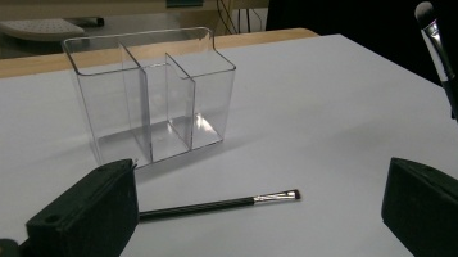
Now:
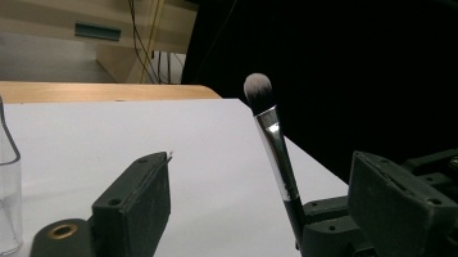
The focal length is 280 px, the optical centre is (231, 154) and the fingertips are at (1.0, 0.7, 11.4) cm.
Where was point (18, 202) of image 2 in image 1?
[225, 112]
